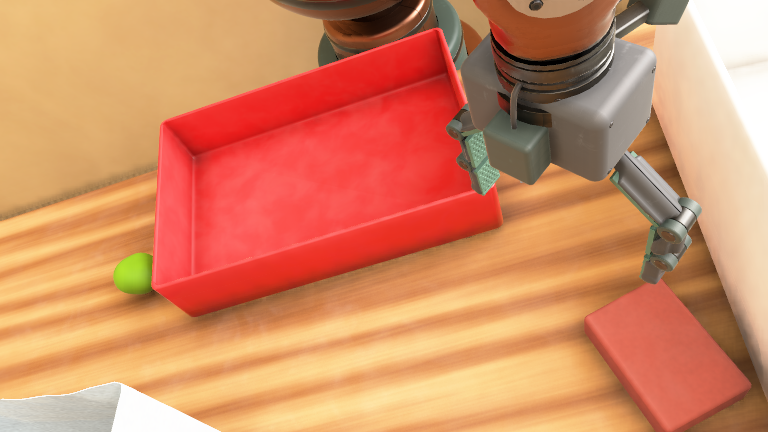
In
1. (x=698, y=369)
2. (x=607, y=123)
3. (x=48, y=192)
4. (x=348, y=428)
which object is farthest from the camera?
(x=48, y=192)

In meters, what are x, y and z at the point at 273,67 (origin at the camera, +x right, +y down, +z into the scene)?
(-0.299, -0.402, 1.679)

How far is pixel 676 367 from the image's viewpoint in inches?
22.73

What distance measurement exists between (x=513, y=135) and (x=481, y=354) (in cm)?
38.7

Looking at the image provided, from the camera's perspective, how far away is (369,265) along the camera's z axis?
767mm

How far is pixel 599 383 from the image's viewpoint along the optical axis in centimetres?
62.7

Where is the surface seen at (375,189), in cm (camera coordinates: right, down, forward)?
(-1.1, -3.5, 82.6)

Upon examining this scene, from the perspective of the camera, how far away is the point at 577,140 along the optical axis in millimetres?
334

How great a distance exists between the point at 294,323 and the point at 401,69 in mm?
385

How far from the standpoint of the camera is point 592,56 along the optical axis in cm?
30.7

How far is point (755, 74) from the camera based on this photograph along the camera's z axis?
0.737 m

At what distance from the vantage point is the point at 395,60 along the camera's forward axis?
2.837 ft

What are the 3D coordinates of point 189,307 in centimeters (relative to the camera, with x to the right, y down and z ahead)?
(-24.3, 11.4, 77.5)

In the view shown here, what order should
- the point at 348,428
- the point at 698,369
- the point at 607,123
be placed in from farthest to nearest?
1. the point at 348,428
2. the point at 698,369
3. the point at 607,123

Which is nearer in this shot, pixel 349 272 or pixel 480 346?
pixel 480 346

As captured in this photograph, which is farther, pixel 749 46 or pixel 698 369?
pixel 749 46

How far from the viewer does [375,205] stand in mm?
812

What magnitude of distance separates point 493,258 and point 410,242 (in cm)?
10.0

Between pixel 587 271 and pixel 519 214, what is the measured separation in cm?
10.8

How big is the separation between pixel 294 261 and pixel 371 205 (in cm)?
13.9

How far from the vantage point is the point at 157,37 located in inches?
60.70

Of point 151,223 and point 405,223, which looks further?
point 151,223

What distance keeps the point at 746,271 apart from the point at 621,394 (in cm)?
16.7
